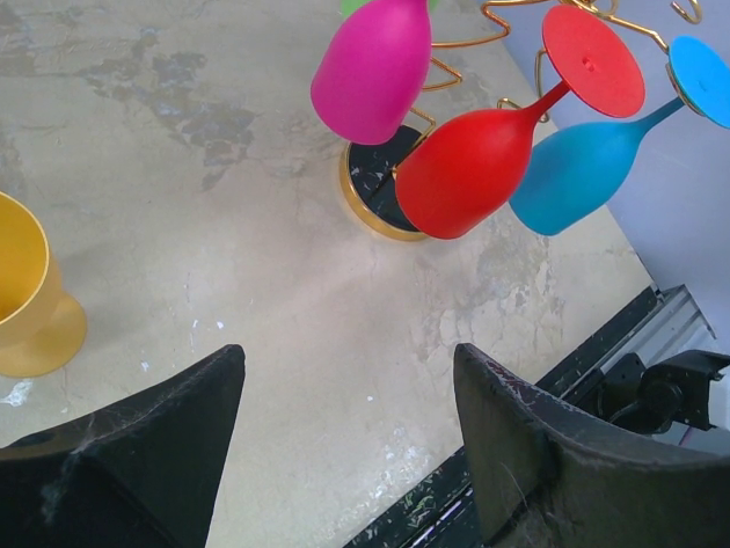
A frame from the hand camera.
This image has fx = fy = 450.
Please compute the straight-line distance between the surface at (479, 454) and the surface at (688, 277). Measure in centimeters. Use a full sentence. Measured in 3D, the distance from the surface at (479, 454) to the surface at (688, 277) is 77.7 cm.
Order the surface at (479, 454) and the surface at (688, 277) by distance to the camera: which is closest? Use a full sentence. Of the two, the surface at (479, 454) and the surface at (688, 277), the one nearest the camera is the surface at (479, 454).
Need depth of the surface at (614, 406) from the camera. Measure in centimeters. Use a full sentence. The camera is separated from the surface at (614, 406) by 53.6 cm.
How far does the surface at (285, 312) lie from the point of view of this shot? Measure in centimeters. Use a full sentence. The camera's distance to the surface at (285, 312) comes out to 45.3 cm.
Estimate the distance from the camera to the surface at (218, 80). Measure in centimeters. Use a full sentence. The surface at (218, 80) has a depth from the camera of 51.2 cm.
